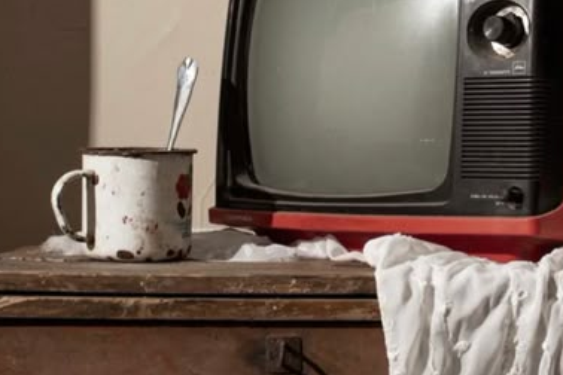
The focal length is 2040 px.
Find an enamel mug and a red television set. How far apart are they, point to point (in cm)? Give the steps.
Enamel mug: at (131, 203), depth: about 158.6 cm
Red television set: at (443, 79), depth: about 159.1 cm
Gap across the image: about 26.0 cm
Depth gap = 159.1 - 158.6 = 0.5 cm
Total distance = sqrt(gap across the image^2 + depth gap^2) = sqrt(26.0^2 + 0.5^2) = 26.0 cm
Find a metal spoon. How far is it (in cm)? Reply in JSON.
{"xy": [182, 97], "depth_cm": 169.7}
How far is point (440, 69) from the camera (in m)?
1.59
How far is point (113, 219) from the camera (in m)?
1.59
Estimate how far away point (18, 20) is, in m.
1.99
